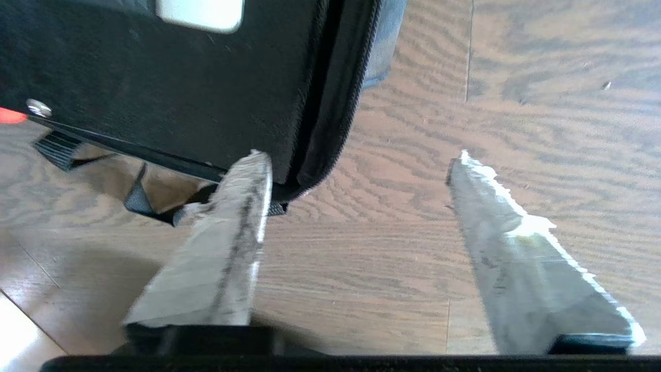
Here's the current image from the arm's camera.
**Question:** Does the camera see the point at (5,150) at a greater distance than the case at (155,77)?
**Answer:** yes

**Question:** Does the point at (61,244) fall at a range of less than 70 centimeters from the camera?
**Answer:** yes

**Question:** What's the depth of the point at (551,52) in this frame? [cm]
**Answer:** 24.8 centimeters

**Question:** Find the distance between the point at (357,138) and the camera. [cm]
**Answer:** 31.1 centimeters

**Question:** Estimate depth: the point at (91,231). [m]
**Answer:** 0.445 meters

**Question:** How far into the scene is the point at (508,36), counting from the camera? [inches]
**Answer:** 9.7 inches

